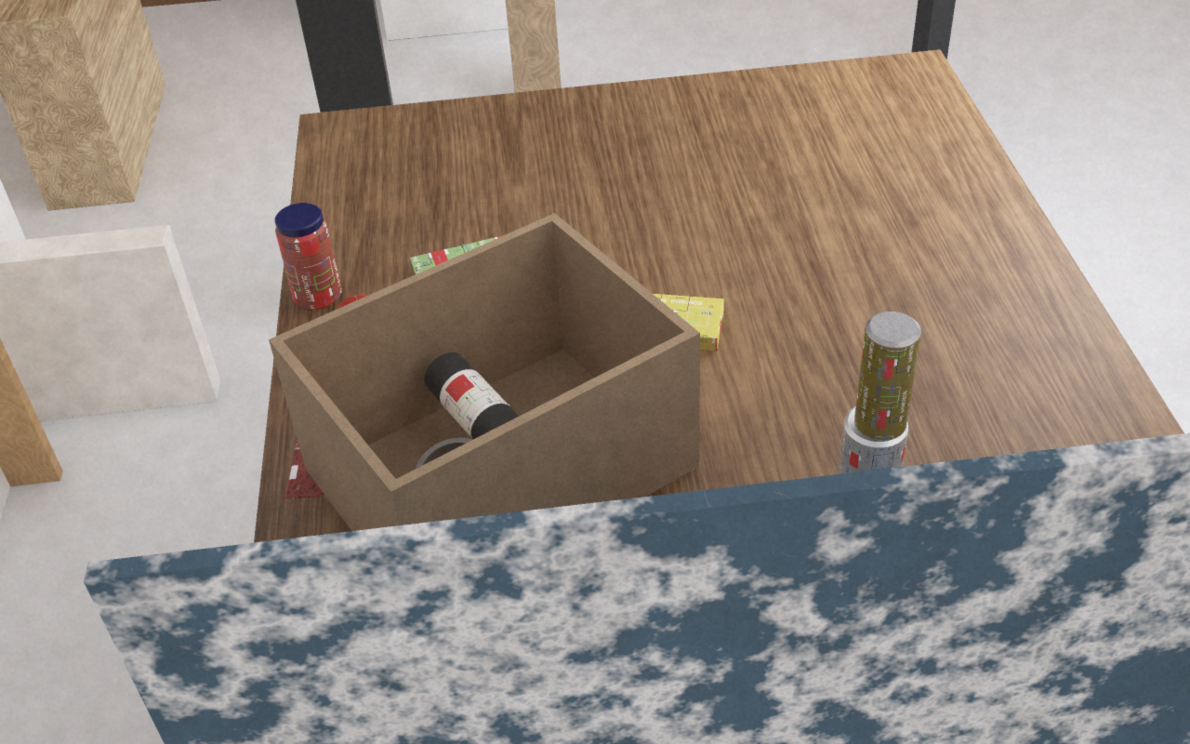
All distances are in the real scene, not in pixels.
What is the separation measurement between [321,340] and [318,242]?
326 mm

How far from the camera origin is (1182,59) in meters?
4.066

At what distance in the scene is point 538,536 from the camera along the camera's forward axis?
1043 millimetres

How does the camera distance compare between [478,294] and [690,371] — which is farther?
[478,294]

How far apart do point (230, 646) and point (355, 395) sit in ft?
1.855

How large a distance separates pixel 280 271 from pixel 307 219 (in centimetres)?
172.7

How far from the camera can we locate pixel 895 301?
6.062 ft

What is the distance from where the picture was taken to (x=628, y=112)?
88.93 inches

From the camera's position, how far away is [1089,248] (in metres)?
3.385

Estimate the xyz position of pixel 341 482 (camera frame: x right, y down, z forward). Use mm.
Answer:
(-294, 128, 1506)

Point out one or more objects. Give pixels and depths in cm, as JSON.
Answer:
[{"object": "can", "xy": [886, 375], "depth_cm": 126.1}]

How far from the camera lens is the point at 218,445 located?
300.6 cm

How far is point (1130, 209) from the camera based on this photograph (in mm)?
3501

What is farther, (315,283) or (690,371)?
(315,283)

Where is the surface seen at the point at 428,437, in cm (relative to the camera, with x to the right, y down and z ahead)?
(-21.6, 8.5, 168.6)

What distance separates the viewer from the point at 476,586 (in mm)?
1076

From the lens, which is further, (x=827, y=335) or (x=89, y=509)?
(x=89, y=509)

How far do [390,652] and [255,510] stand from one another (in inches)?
71.63
